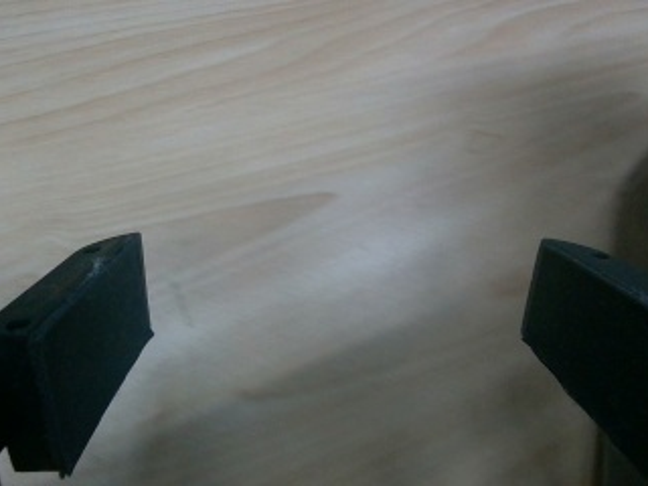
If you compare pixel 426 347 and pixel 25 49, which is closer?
pixel 426 347

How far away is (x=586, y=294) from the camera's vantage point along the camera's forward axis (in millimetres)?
82

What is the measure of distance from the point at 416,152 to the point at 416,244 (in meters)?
0.042

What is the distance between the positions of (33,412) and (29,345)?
0.011m

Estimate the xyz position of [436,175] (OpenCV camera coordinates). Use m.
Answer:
(0.043, -0.026, 0.174)

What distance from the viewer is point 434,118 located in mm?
189

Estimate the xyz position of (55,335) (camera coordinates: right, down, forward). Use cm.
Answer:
(-4.1, 1.4, 6.4)

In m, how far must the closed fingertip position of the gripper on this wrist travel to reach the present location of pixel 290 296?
0.027

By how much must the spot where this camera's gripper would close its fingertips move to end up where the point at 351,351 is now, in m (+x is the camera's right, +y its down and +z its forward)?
(0.006, 0.025, 0.018)

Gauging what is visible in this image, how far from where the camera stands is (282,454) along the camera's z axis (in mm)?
114

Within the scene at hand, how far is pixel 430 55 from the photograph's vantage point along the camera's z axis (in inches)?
8.28

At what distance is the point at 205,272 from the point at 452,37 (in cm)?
17.3

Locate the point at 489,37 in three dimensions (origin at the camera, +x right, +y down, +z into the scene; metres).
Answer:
(0.083, -0.104, 0.227)

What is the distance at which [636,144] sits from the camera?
0.207 meters

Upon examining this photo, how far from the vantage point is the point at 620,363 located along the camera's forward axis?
0.245 feet

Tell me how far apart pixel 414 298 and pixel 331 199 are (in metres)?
0.045

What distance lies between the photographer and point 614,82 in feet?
0.751

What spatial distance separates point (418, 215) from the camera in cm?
16.2

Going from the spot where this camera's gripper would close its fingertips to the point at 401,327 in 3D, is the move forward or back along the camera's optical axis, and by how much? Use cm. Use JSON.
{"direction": "forward", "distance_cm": 2.5}

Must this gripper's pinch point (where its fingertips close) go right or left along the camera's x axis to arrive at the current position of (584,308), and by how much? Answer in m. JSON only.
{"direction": "right", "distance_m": 0.045}

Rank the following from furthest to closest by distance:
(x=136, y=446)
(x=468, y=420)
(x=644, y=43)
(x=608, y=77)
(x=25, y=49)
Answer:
(x=644, y=43), (x=608, y=77), (x=25, y=49), (x=468, y=420), (x=136, y=446)

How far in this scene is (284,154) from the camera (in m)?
0.163

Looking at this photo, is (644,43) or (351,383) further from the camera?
(644,43)

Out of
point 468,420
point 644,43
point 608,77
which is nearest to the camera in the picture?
point 468,420

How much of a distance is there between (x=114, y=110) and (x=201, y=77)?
0.037 m

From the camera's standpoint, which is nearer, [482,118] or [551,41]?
[482,118]

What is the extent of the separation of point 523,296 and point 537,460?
5.1 centimetres
